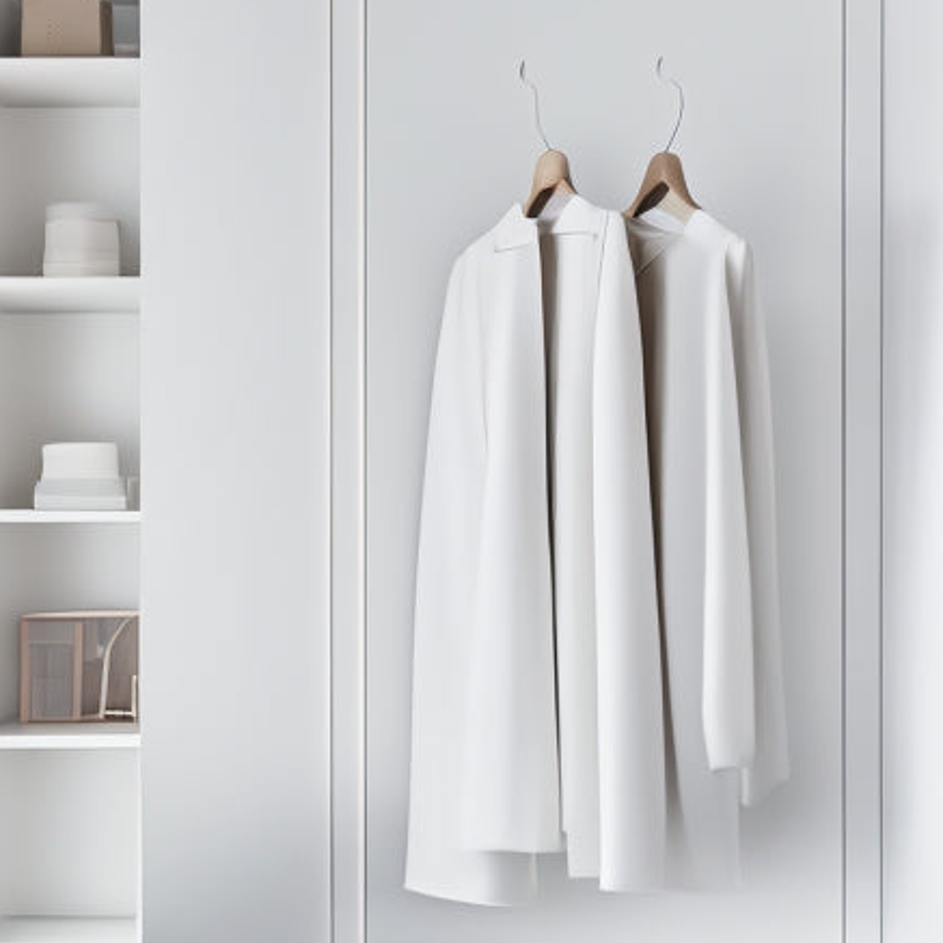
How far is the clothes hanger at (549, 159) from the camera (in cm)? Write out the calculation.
Endpoints: (526, 62), (532, 219)
Real size ≈ 24.8 cm
Size in pixels = √((532 − 526)² + (219 − 62)²) = 157 px
Focal length ≈ 1490 px
Distance from the camera = focal length × real size / size in pixels = 1490 × 24.8 / 157 = 235.4 cm
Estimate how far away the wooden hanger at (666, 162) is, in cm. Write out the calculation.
Endpoints: (663, 56), (634, 219)
Real size ≈ 26.0 cm
Size in pixels = √((663 − 634)² + (219 − 56)²) = 166 px
Distance from the camera = focal length × real size / size in pixels = 1490 × 26.0 / 166 = 233.4 cm
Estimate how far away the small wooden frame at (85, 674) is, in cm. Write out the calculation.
Endpoints: (18, 667), (138, 667)
Real size ≈ 21.1 cm
Size in pixels = 138 − 18 = 120 px
Distance from the camera = focal length × real size / size in pixels = 1490 × 21.1 / 120 = 262.0 cm
